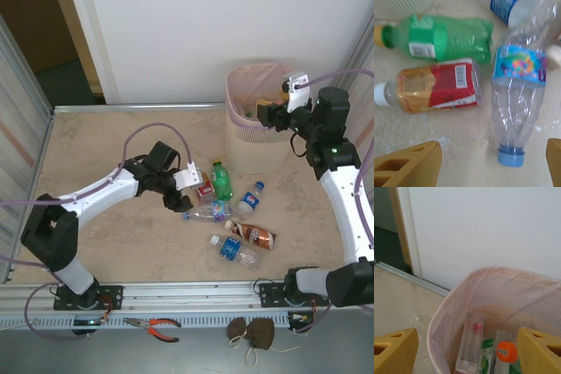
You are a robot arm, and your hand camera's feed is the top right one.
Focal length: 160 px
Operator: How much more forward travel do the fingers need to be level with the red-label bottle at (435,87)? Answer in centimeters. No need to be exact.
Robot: 9 centimeters
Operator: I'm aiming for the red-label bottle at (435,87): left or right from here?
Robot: left
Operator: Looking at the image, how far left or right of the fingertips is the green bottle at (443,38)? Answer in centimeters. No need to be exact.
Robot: 6 centimeters left
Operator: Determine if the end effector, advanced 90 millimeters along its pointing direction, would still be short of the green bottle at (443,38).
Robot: yes
